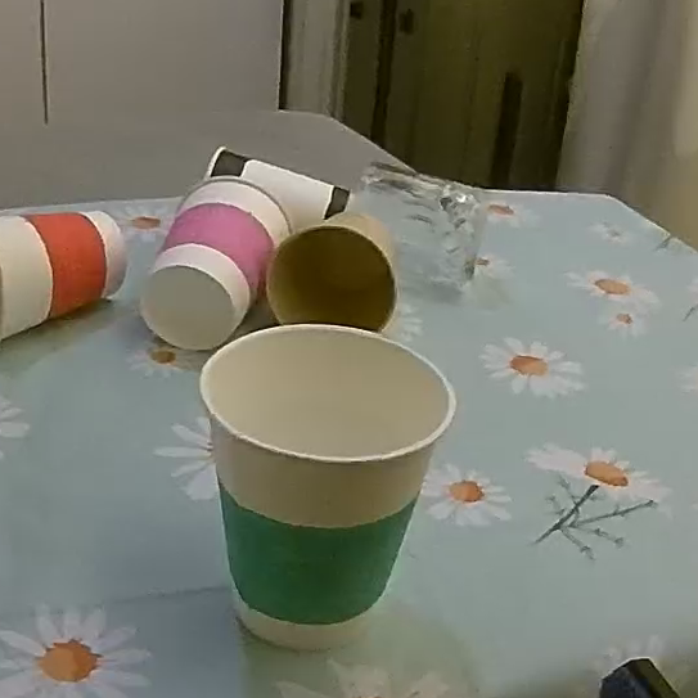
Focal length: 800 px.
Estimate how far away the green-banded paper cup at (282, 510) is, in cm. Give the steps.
Physical size ≈ 10.4 cm
Edges: (240, 620), (352, 330)
Size in the image = √((352 − 240)² + (620 − 330)²) = 311 px
Depth = focal length × physical size ÷ size in the image = 800 × 10.4 ÷ 311 = 26.8 cm
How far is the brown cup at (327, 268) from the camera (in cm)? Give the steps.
Physical size ≈ 6.6 cm
Edges: (271, 263), (393, 274)
Size in the image = √((393 − 271)² + (274 − 263)²) = 122 px
Depth = focal length × physical size ÷ size in the image = 800 × 6.6 ÷ 122 = 43.3 cm
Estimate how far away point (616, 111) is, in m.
1.123
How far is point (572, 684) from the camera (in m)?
0.261
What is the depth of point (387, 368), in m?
0.257
